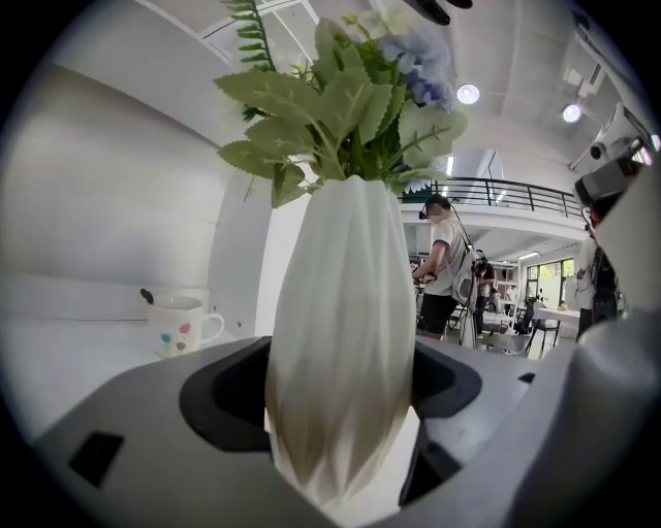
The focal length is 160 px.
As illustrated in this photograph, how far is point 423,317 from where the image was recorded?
101.5 cm

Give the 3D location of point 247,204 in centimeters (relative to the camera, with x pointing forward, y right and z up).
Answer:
(32.3, -19.8, 13.5)

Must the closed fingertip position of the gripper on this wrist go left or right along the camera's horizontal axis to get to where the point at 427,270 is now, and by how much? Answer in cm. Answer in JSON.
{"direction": "right", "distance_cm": 62.9}

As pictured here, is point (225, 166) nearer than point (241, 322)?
No

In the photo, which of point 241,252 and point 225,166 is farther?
point 225,166

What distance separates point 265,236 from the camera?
28.6 centimetres

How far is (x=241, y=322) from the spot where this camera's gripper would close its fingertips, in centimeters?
27.8

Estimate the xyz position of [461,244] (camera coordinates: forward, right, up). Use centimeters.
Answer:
(89.7, 88.6, 12.3)

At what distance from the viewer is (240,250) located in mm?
312

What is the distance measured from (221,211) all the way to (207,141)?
237 millimetres

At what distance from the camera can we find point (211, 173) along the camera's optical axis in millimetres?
369

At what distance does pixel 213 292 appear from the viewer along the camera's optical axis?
348 millimetres

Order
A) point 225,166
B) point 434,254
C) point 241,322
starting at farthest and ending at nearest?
point 434,254
point 225,166
point 241,322

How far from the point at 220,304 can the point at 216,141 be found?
18.54 inches

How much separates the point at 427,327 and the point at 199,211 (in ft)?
4.60

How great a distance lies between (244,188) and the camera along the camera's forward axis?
341 mm

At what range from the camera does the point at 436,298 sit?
977 millimetres

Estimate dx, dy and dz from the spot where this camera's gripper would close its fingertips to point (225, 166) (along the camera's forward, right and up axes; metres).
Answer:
(0.293, -0.359, 0.369)

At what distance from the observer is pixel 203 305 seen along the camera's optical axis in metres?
0.36

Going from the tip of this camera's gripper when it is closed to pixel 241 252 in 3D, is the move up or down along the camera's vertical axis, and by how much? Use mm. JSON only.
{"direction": "up", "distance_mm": 76}

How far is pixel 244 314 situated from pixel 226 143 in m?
0.48

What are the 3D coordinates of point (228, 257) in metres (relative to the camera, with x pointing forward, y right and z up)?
(0.330, -0.247, 0.013)

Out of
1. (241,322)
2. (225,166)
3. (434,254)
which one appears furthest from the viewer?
(434,254)

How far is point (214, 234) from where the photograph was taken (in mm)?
379

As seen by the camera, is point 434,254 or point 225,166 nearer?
point 225,166

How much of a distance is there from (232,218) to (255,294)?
0.690 feet

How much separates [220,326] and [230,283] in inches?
4.47
